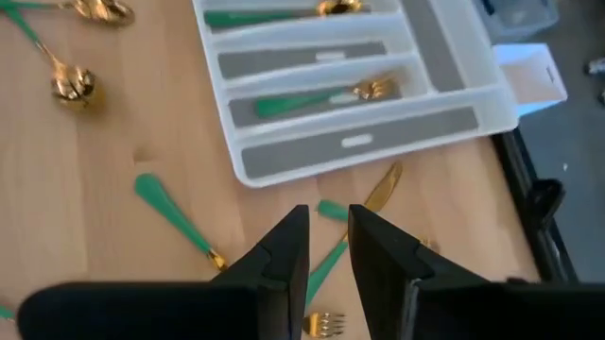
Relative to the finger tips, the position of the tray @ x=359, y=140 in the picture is higher.
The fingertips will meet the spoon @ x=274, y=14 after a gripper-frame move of 1.8 inches to the left, 4.1 inches up and 13.4 inches forward.
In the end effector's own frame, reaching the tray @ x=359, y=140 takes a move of 2.4 inches to the right, 1.7 inches down and 10.8 inches forward.
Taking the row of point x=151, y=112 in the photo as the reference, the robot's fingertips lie below it.
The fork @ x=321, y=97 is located 11.5 inches from the end effector's fingertips.
